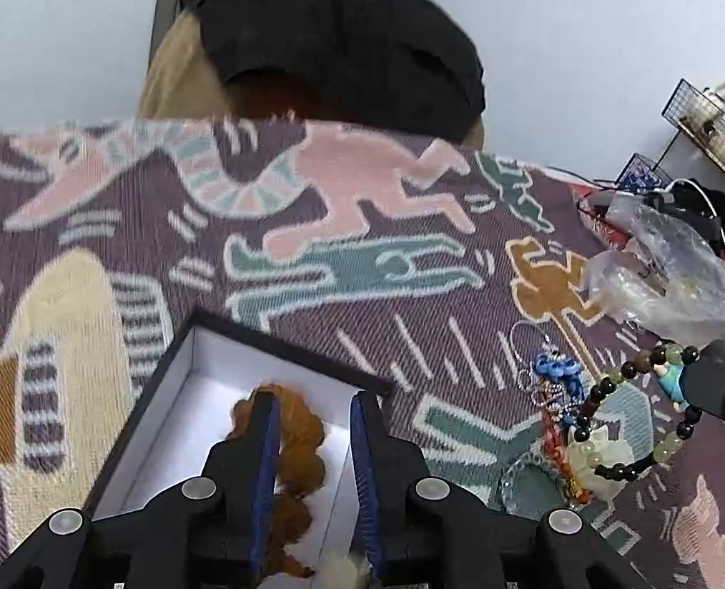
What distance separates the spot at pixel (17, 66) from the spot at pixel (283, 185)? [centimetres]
The distance is about 142.5 centimetres.
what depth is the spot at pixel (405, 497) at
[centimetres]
8.0 centimetres, roughly.
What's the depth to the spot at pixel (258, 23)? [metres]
Maybe 0.457 metres.
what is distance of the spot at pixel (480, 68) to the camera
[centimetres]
Close to 66.8 centimetres.
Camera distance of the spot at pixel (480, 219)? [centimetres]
Close to 45.8 centimetres.
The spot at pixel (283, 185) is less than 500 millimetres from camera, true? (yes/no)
yes
